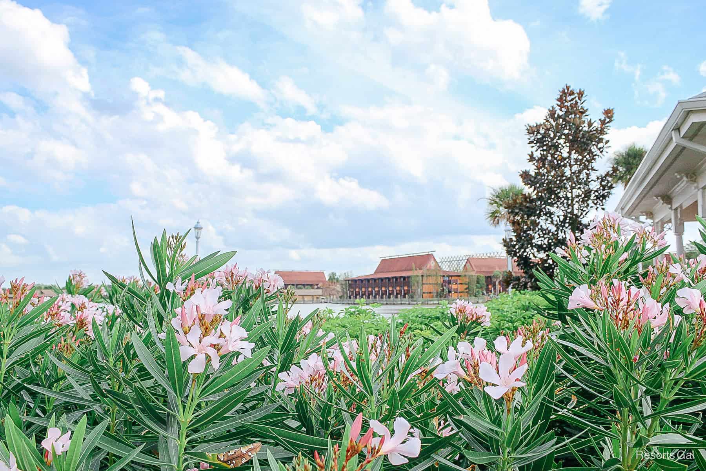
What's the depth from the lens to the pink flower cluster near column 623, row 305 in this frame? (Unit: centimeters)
Looks like 101.1 cm.
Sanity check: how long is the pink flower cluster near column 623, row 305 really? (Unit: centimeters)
It's about 18.9 cm long.
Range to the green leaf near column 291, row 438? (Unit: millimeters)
About 951 mm.
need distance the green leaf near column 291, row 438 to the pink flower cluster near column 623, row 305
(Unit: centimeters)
I'd say 59.8 cm.
